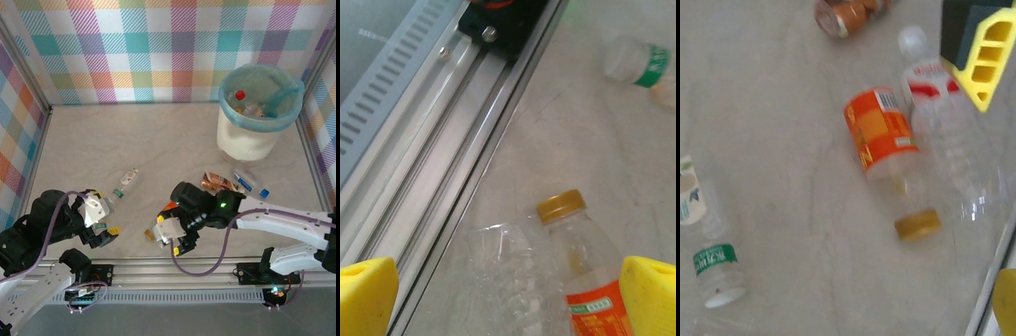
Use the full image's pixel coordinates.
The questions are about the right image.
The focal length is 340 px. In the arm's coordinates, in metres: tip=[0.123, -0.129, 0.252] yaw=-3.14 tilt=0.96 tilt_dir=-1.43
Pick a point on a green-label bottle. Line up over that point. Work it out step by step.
Green-label bottle: pixel (701, 228)
Going straight down, the gripper lands at: (883, 324)
Error right in the picture ≈ -0.161 m
Error up in the picture ≈ 0.082 m
Picture right, in the arm's axes = (cos(yaw), sin(yaw)) = (cos(-3.14), sin(-3.14)) = (-1.000, -0.002)
Picture up, in the arm's axes = (-sin(yaw), cos(yaw)) = (0.002, -1.000)
Move = error right · picture right + error up · picture up = -0.161 · (-1.000, -0.002) + 0.082 · (0.002, -1.000) = (0.161, -0.082) m
Target = tip + move = (0.123, -0.129) + (0.161, -0.082) = (0.284, -0.211) m
Length of the move = √(0.161² + (-0.082)²) = 0.181 m
Lined up before the move (within 0.02 m)? 0.181 ≥ 0.02, so no
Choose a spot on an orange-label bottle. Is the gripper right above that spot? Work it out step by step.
Orange-label bottle: pixel (882, 129)
Going straight down, the gripper lands at: (883, 324)
Error right in the picture ≈ 0.015 m
Error up in the picture ≈ 0.165 m
Picture right, in the arm's axes = (cos(yaw), sin(yaw)) = (cos(-3.14), sin(-3.14)) = (-1.000, -0.002)
Picture up, in the arm's axes = (-sin(yaw), cos(yaw)) = (0.002, -1.000)
Move = error right · picture right + error up · picture up = 0.015 · (-1.000, -0.002) + 0.165 · (0.002, -1.000) = (-0.015, -0.165) m
Target = tip + move = (0.123, -0.129) + (-0.015, -0.165) = (0.108, -0.294) m
Length of the move = √((-0.015)² + (-0.165)²) = 0.166 m
Lined up (within 0.02 m)? 0.166 ≥ 0.02, so no
